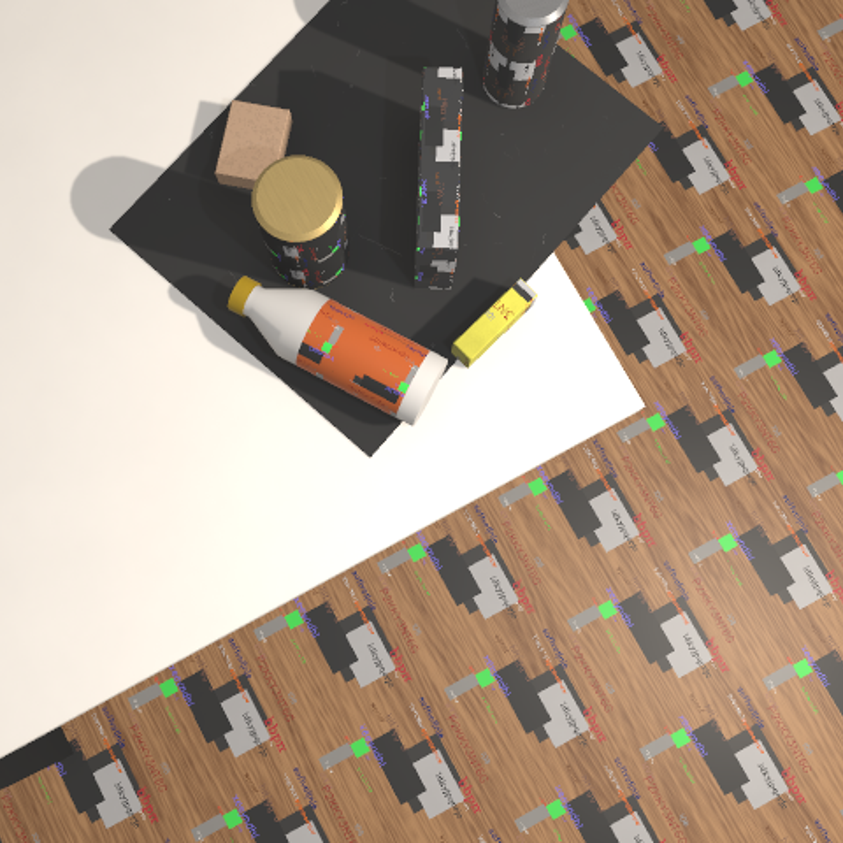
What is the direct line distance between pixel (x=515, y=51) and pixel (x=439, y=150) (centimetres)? About 10.1 cm
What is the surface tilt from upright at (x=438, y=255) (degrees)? About 2 deg
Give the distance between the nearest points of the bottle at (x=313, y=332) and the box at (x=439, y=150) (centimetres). About 4.9 cm
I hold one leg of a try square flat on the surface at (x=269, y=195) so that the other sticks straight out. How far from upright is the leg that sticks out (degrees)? About 0 deg
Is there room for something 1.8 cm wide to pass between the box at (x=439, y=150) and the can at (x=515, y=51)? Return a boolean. True
